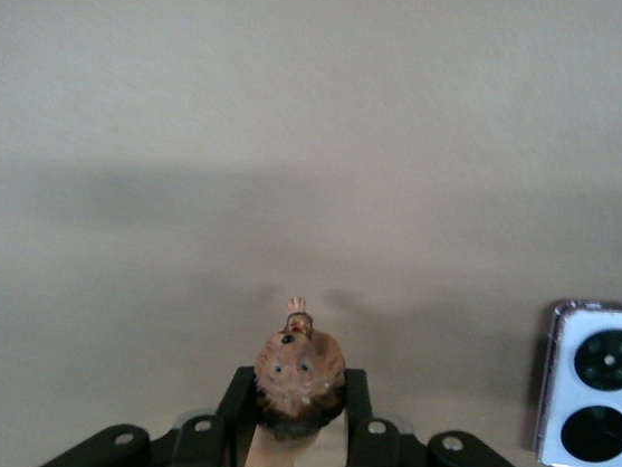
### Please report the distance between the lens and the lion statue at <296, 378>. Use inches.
Approx. 5.2 in

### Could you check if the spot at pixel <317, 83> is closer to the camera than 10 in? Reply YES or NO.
YES

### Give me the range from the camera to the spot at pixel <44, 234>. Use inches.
Approx. 9.7 in

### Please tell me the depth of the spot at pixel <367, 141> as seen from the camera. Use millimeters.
Approx. 205 mm

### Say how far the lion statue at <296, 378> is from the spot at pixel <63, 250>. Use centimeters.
Approx. 17.9 cm

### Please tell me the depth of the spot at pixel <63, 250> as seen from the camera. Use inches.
Approx. 9.7 in

